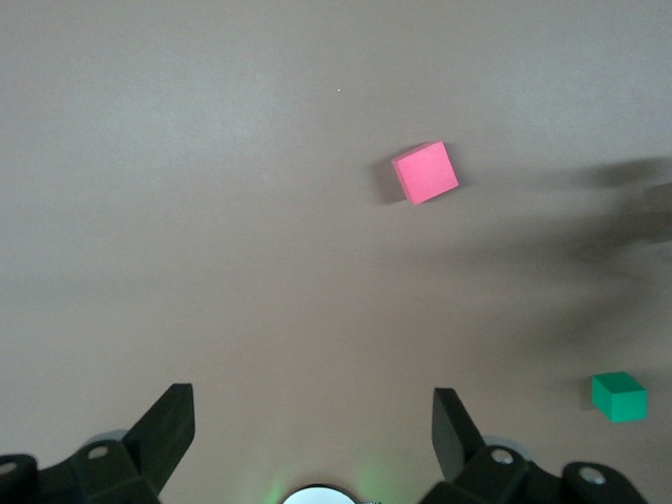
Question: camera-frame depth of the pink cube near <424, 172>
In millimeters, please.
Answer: Around 498 mm.

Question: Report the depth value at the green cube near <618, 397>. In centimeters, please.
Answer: I'd estimate 58.4 cm.

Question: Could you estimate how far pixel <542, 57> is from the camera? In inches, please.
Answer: It's roughly 20.3 in from the lens.

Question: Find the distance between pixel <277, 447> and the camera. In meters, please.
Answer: 0.676 m.

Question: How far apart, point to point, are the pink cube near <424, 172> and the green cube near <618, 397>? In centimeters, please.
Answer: That's roughly 43.8 cm.

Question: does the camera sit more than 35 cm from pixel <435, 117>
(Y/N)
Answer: Y

